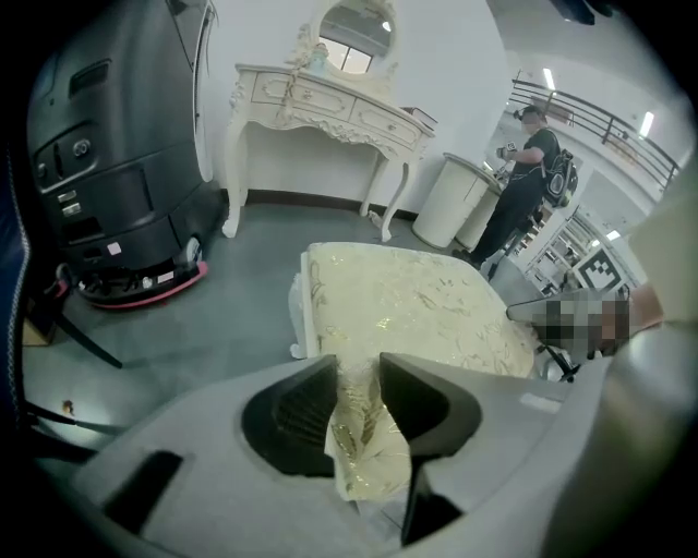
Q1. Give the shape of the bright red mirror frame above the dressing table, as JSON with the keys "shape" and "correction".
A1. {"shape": "rounded", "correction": "The mirror frame is cream-white, not bright red."}

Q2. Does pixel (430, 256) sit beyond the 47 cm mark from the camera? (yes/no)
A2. no

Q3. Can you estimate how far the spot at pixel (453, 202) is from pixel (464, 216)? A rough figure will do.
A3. The actual distance between pixel (464, 216) and the spot at pixel (453, 202) is close to 17 cm.

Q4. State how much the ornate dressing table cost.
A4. I can't tell from the photo how much the dressing table cost.

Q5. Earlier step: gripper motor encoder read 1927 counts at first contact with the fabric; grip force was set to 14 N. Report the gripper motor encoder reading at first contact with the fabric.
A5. The gripper motor encoder read 1927 counts at first contact with the fabric.

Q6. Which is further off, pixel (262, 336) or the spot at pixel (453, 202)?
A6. Of pixel (262, 336) and the spot at pixel (453, 202), the one farther from the camera is the spot at pixel (453, 202).

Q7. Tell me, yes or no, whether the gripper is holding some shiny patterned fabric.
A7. Yes, the gripper's jaws are pinching a piece of shiny, cream-coloured patterned fabric.

